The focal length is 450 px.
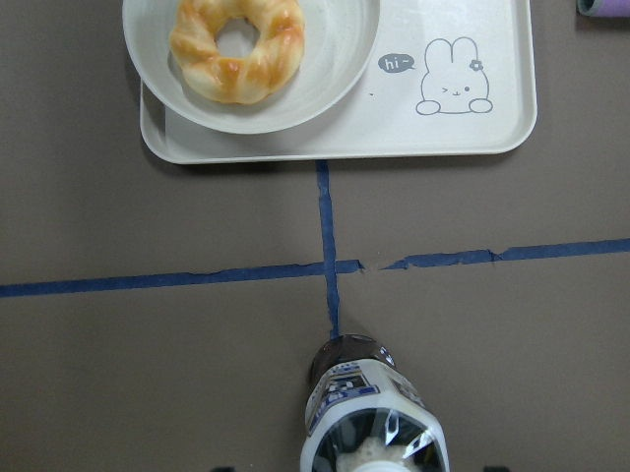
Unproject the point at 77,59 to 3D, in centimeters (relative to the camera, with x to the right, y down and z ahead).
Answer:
(-20.1, -14.8, 38.2)

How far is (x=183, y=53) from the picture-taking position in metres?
0.347

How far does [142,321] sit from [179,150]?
140mm

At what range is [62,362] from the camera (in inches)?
14.29

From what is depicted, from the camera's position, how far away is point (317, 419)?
18.7 cm

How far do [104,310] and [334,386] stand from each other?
237 mm

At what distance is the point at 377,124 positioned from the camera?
0.367m

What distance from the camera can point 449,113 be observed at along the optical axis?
366 mm

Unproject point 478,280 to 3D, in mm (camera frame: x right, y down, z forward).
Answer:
(127, 36, 356)

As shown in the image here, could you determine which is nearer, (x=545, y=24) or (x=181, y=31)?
(x=181, y=31)

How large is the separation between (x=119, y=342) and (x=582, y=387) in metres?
0.362

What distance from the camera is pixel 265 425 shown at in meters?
0.354

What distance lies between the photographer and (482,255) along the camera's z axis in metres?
0.358

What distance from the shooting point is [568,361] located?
0.350 m

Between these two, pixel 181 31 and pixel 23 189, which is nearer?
pixel 181 31

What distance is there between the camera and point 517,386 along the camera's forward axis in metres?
0.350

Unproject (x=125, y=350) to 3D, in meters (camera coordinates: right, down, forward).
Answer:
(-0.152, 0.092, 0.362)

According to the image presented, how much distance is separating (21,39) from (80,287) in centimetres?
21.9

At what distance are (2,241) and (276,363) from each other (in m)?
0.246

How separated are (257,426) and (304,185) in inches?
7.59

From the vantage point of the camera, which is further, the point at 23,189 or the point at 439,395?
the point at 23,189
